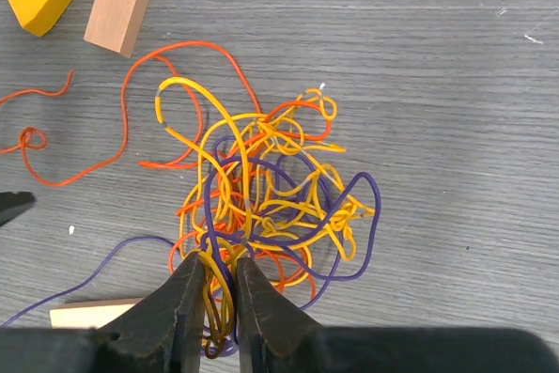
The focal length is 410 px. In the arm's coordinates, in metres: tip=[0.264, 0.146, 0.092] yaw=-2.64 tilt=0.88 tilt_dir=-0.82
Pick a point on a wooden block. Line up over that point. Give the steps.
Wooden block: pixel (113, 13)
Where the gripper would land: (219, 263)
Gap right in the image ~ -0.083 m
Gap up in the image ~ 0.128 m
Image right, in the arm's axes = (cos(yaw), sin(yaw)) = (cos(-2.64), sin(-2.64)) = (-0.877, -0.481)
Image up, in the arm's axes = (-sin(yaw), cos(yaw)) = (0.481, -0.877)
Move = gap right * image right + gap up * image up = -0.083 * (-0.877, -0.481) + 0.128 * (0.481, -0.877) = (0.134, -0.072) m
Goal = tip + move = (0.264, 0.146) + (0.134, -0.072) = (0.398, 0.074) m
Distance to move = sqrt(0.134**2 + (-0.072)**2) = 0.152 m
Already lined up (within 0.02 m)? 0.152 >= 0.02, so no
